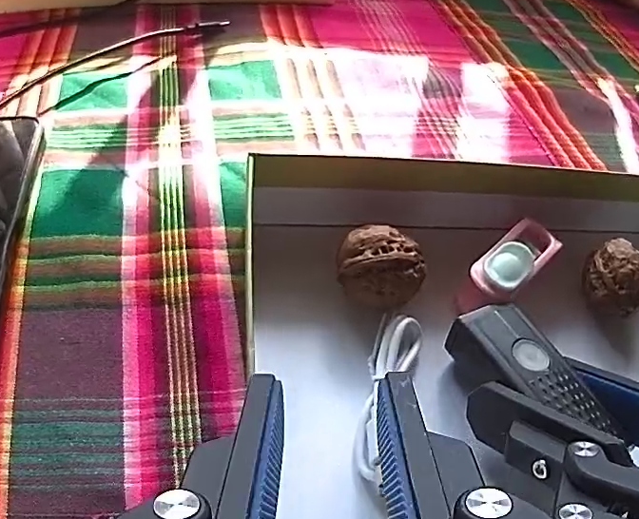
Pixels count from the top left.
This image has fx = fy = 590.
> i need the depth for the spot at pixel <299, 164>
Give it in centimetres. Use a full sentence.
The spot at pixel <299, 164> appears at a camera distance of 19.7 cm.
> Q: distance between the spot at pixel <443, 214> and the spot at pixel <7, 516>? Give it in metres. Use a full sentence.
The direct distance between the spot at pixel <443, 214> and the spot at pixel <7, 516> works out to 0.183 m.
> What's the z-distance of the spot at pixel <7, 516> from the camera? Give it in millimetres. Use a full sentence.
Looking through the camera, the spot at pixel <7, 516> is about 139 mm away.
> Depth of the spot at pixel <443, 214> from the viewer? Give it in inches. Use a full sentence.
The z-distance from the camera to the spot at pixel <443, 214> is 8.7 in.
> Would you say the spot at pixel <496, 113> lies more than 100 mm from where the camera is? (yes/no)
yes
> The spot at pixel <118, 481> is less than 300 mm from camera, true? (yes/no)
yes
